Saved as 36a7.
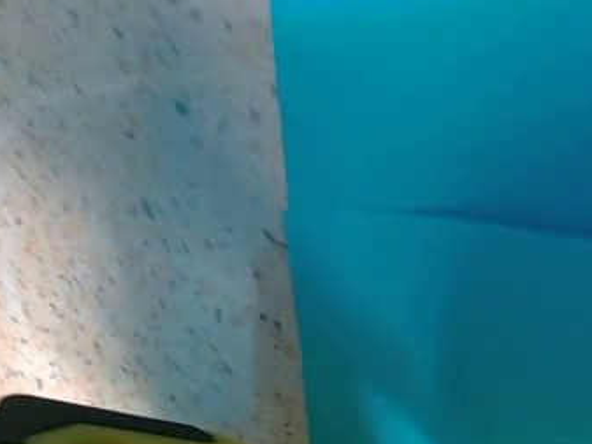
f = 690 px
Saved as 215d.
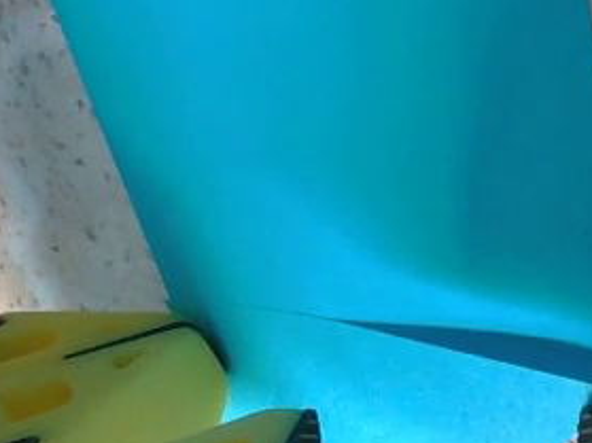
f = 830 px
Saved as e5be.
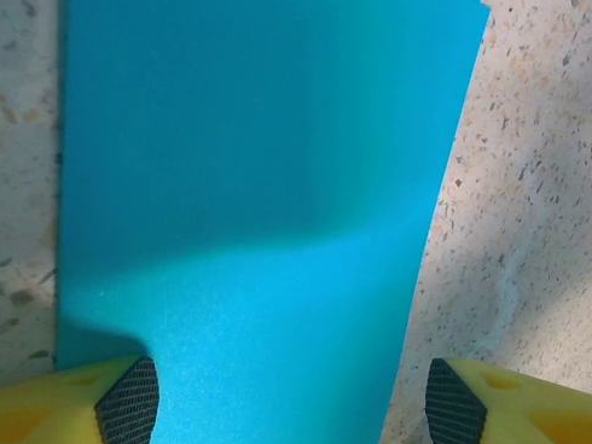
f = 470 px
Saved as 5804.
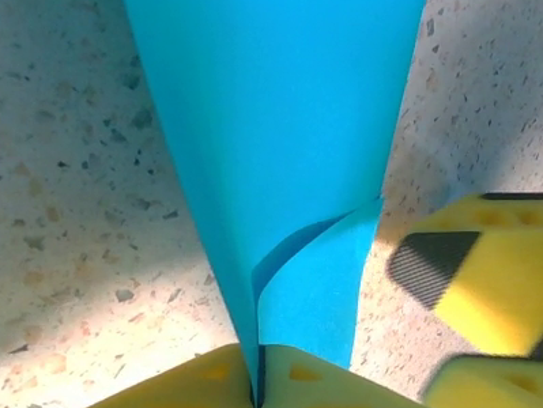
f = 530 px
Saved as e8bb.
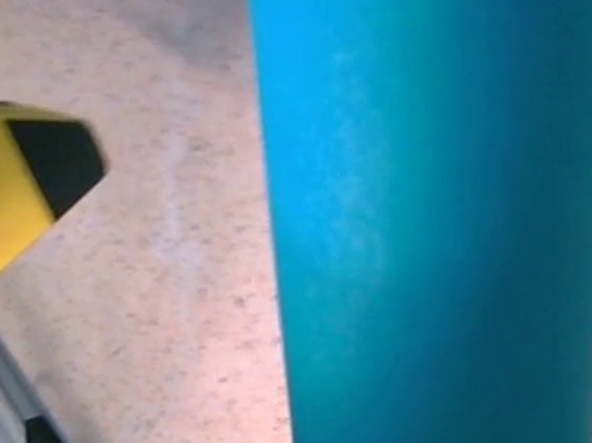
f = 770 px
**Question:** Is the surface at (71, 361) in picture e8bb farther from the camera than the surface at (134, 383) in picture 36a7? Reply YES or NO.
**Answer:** YES.

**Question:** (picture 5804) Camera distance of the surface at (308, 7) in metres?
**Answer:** Roughly 0.096 m.

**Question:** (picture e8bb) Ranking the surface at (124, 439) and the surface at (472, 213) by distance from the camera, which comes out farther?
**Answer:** The surface at (124, 439).

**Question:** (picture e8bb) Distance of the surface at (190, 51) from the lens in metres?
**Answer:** Roughly 0.290 m.

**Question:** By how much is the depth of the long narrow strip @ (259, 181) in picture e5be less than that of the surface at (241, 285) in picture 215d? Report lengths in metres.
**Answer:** 0.049 m.

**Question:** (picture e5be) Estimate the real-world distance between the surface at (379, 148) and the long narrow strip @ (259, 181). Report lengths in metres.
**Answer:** Roughly 0.033 m.

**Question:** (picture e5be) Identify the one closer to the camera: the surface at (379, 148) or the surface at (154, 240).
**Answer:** The surface at (154, 240).

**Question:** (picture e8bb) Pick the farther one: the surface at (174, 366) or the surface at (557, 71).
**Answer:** The surface at (174, 366).

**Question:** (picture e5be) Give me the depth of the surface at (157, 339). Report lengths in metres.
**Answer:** Roughly 0.092 m.

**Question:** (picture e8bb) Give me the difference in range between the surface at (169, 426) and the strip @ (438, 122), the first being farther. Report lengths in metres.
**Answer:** Roughly 0.324 m.

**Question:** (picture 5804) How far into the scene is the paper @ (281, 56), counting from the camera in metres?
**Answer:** Roughly 0.096 m.

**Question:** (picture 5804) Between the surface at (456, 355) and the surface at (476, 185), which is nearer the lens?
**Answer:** The surface at (456, 355).

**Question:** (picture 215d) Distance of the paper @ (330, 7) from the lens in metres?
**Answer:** Roughly 0.098 m.

